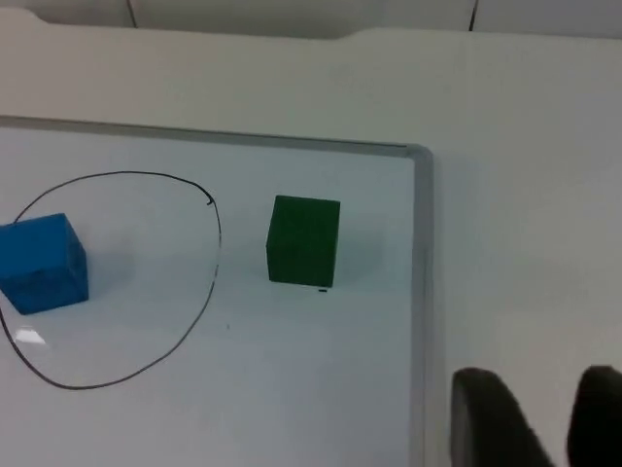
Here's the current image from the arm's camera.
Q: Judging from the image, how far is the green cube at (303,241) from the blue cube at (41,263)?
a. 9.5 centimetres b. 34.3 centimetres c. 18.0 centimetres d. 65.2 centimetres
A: c
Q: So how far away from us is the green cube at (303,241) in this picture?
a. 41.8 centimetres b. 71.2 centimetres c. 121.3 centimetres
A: a
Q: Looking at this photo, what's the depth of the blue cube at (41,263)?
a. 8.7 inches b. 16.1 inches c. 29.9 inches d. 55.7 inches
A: b
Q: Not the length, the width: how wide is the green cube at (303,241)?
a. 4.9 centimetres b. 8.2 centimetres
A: a
